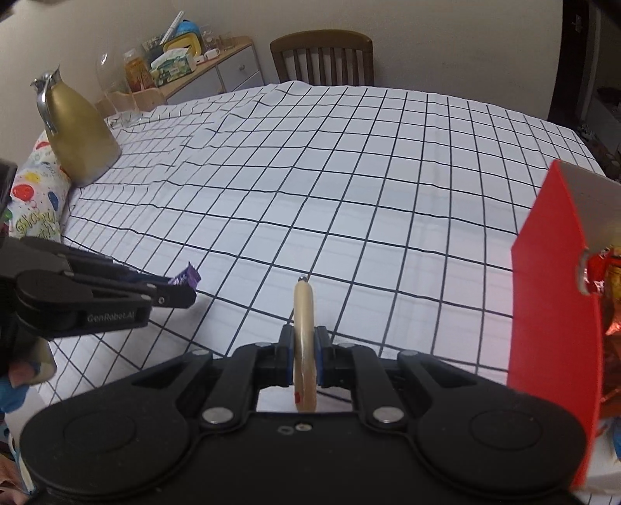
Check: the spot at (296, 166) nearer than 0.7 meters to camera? Yes
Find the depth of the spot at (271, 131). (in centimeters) Approximately 40.6 centimeters
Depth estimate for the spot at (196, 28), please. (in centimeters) Approximately 82.8 centimeters
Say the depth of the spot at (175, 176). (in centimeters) Approximately 38.4 centimeters
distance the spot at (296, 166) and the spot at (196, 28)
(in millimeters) Approximately 1078 millimeters
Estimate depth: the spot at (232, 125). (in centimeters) Approximately 44.7 centimeters
